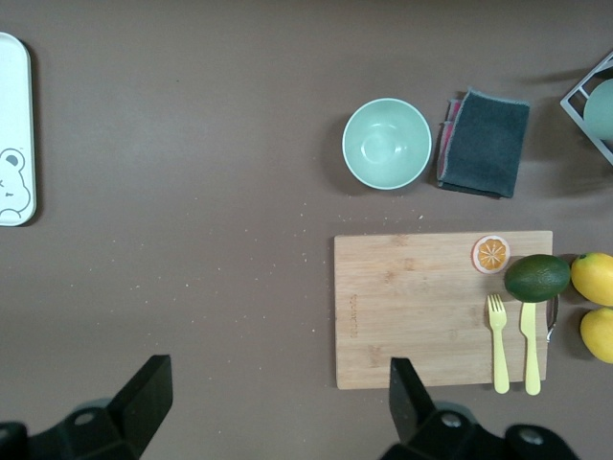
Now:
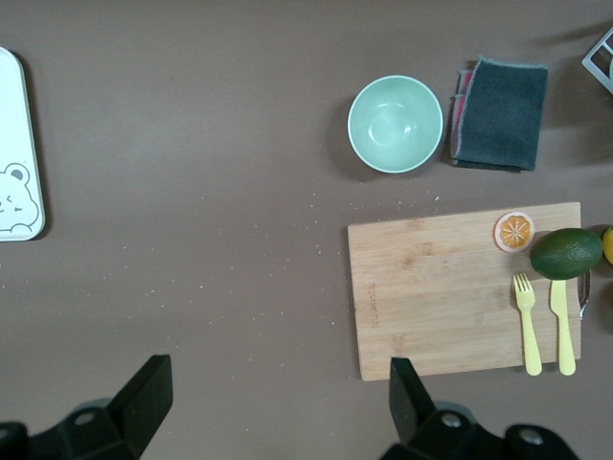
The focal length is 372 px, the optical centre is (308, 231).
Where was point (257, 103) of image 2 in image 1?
[257, 113]
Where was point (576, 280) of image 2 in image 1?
[545, 304]
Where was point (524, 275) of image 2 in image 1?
[498, 296]
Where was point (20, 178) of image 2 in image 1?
[15, 164]
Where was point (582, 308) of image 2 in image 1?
[550, 331]
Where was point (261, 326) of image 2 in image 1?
[242, 328]
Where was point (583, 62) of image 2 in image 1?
[561, 103]
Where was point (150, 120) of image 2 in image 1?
[152, 119]
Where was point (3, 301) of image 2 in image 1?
out of view
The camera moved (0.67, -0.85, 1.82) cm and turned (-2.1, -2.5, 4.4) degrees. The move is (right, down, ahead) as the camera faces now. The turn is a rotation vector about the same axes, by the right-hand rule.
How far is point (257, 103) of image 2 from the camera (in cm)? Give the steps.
Same point in image 1: (257, 113)
Lens distortion: small
Without the rotation = (257, 113) rotated by (2.1, 2.5, -4.4) degrees = (263, 102)
Disparity in x = 263 - 257 = 6 px, too small to triangulate
Estimated depth ≈ 51.6 cm
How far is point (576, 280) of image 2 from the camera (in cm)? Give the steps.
Same point in image 1: (545, 304)
Lens distortion: small
Without the rotation = (545, 304) rotated by (2.1, 2.5, -4.4) degrees = (572, 272)
Disparity in y = 272 - 280 = -8 px, too small to triangulate
Estimated depth ≈ 52.9 cm
